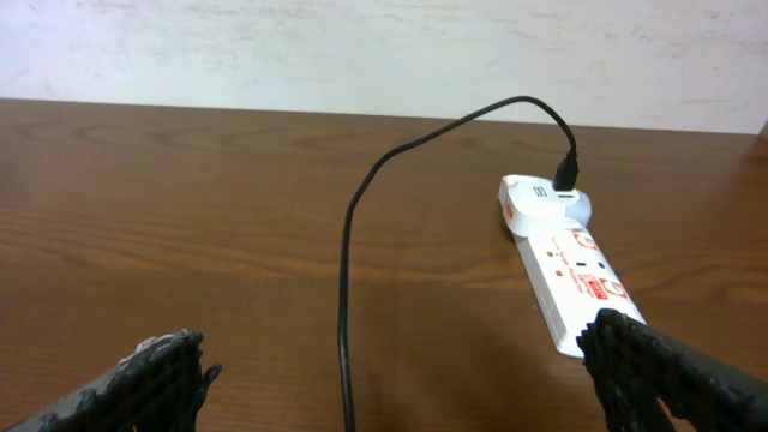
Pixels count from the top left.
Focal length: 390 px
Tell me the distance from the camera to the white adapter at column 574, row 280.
28.5 cm

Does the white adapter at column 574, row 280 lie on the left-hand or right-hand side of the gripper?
right

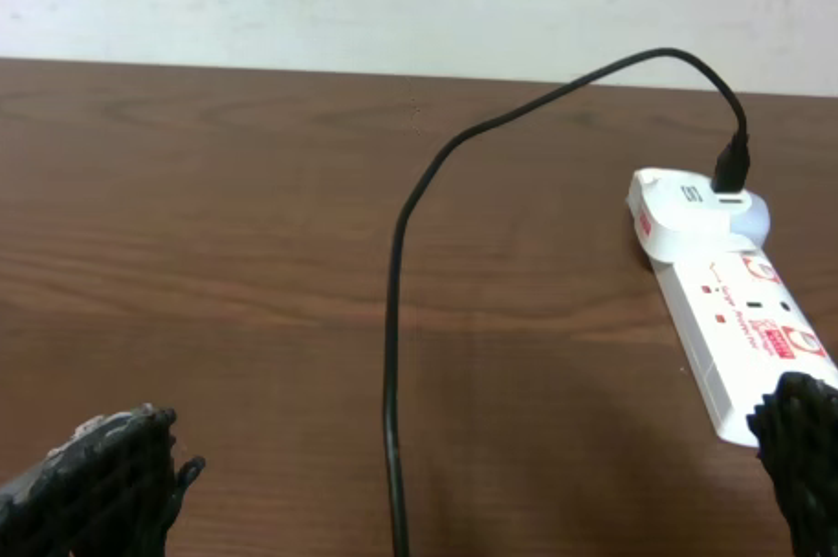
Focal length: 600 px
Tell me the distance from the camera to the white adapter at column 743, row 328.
28.4 cm

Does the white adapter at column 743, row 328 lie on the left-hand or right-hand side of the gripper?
right

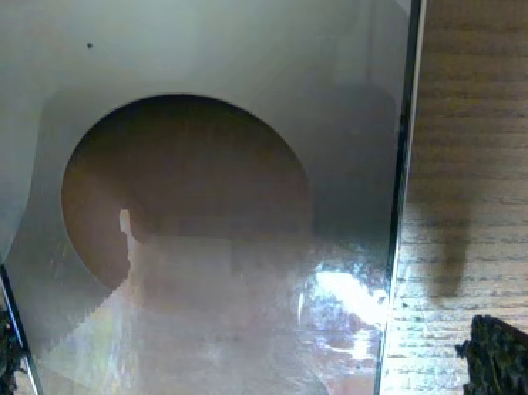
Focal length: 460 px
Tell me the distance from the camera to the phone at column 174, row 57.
8.0 cm

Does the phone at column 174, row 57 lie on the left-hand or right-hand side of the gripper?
left

